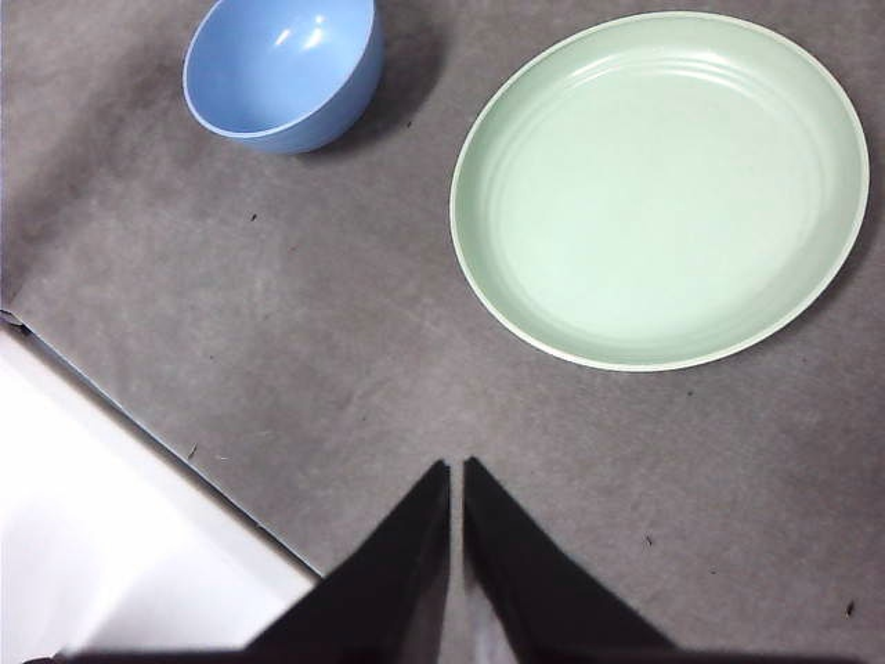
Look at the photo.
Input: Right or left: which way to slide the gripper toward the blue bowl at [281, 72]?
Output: left
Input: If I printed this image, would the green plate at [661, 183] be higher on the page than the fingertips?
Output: yes
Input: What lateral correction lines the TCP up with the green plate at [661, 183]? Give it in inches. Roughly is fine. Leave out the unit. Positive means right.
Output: 4
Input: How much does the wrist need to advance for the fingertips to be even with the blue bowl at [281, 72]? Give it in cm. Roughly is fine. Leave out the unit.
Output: 37
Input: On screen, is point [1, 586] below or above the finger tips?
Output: below
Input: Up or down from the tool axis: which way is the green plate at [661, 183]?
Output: up
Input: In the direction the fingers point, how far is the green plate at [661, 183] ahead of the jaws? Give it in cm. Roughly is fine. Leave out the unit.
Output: 24
